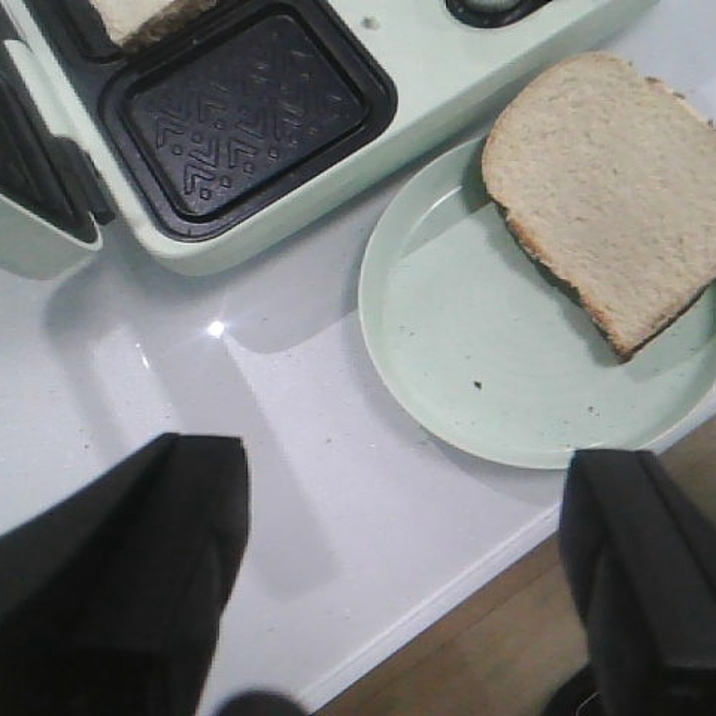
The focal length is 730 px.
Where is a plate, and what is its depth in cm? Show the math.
Position in the image: (485, 351)
Edge pixels: (369, 242), (690, 408)
Size in the image = √((690 - 369)² + (408 - 242)²) = 361 px
Physical size ≈ 17.5 cm
Depth = focal length × physical size / size in the image = 730 × 17.5 / 361 = 35.4 cm
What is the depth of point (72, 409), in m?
0.388
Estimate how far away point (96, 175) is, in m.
0.362
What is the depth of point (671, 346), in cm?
35.7
